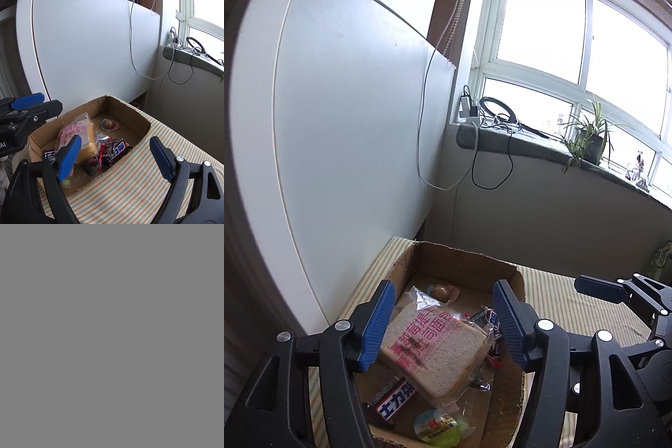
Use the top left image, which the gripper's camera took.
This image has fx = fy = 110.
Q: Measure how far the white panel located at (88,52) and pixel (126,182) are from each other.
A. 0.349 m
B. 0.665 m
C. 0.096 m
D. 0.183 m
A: A
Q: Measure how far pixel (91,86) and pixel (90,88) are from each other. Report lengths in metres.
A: 0.008 m
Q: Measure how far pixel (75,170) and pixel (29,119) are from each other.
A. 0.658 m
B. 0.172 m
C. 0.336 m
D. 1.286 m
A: B
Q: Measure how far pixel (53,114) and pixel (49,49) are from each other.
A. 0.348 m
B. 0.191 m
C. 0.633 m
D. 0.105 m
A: B
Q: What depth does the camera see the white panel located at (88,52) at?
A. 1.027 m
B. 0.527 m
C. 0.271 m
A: C
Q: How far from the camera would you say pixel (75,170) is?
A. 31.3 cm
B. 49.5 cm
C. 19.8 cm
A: C
